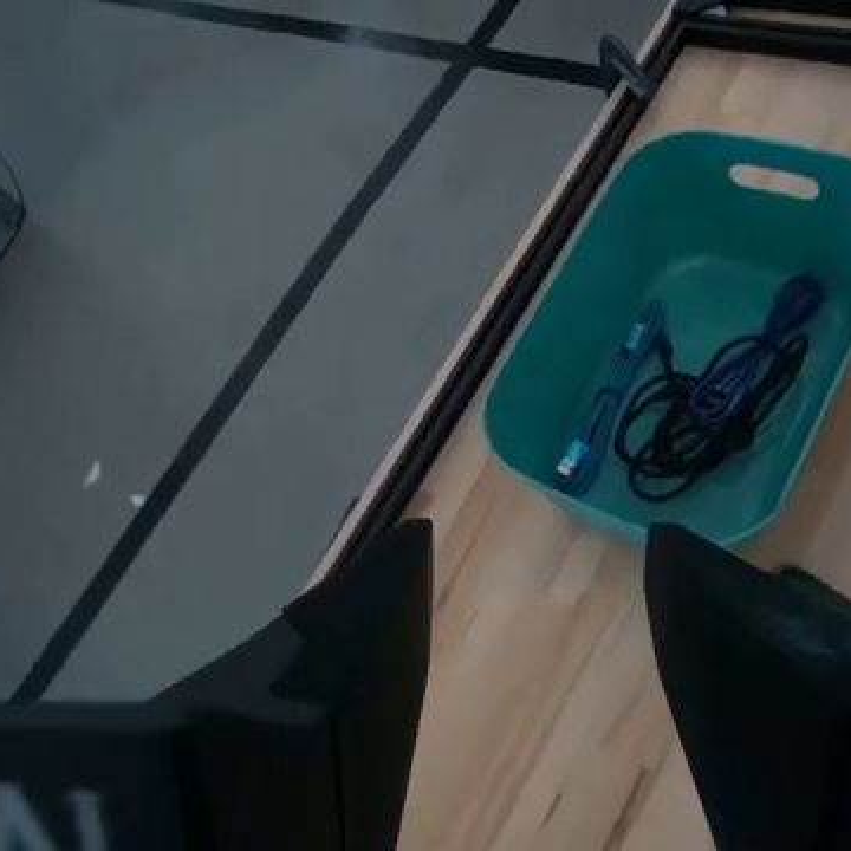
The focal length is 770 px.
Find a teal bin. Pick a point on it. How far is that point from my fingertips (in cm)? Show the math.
Where the fingertips would meet: pixel (553, 566), depth ≈ 11.0 cm
Teal bin: pixel (696, 239), depth ≈ 59.9 cm
Ahead = object depth − fingertip depth = 59.9 − 11.0 = 48.9 cm
Right of the fingertips ≈ 15.8 cm
Down from the fingertips ≈ -17.0 cm
Distance = √(ahead² + right² + down²) = √(48.9² + 15.8² + (-17.0)²) = 54.1 cm
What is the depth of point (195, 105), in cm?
239.0
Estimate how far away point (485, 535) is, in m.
0.573
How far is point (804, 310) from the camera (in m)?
0.556
